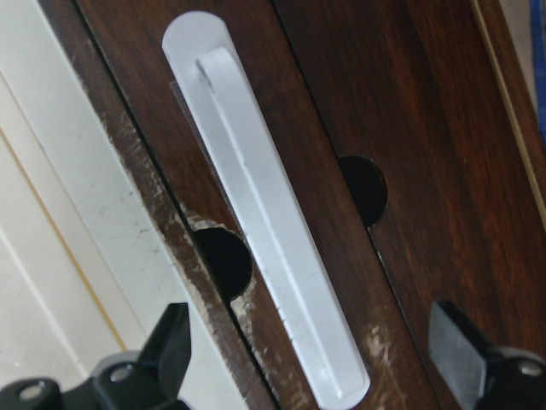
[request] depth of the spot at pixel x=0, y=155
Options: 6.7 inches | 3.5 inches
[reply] 6.7 inches
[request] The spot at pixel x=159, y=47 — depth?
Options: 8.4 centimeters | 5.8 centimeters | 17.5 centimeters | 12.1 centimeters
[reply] 17.5 centimeters
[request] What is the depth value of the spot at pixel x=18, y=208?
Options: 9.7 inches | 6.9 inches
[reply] 6.9 inches
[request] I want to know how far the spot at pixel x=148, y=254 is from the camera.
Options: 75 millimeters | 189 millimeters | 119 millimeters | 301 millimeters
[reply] 189 millimeters
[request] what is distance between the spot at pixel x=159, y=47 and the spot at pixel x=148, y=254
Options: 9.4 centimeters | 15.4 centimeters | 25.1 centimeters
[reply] 9.4 centimeters
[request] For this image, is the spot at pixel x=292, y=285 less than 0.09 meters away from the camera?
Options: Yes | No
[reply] No
